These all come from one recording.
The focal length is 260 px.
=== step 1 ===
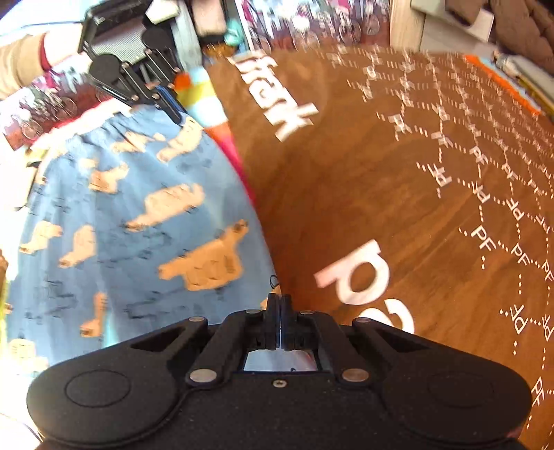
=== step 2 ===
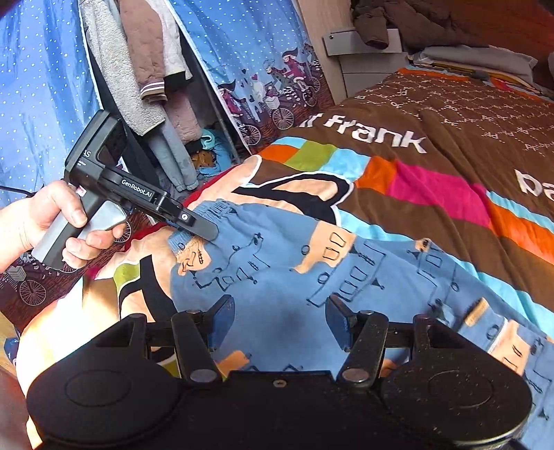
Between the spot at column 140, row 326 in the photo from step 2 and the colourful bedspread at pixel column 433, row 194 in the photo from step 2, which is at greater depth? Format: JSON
{"estimate": "colourful bedspread at pixel column 433, row 194 in the photo from step 2"}
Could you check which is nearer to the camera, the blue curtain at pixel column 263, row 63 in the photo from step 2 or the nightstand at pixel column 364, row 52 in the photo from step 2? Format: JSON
{"estimate": "blue curtain"}
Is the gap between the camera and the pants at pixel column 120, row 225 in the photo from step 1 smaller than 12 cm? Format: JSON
{"estimate": false}
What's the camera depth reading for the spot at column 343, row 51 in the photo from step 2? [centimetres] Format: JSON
{"estimate_cm": 106.3}
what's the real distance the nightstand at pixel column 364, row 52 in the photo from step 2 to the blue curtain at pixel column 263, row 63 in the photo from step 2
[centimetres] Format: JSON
{"estimate_cm": 57.3}
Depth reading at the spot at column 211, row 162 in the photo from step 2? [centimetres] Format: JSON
{"estimate_cm": 106.3}
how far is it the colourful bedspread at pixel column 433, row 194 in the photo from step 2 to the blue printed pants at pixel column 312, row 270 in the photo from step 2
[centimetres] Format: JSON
{"estimate_cm": 19.4}
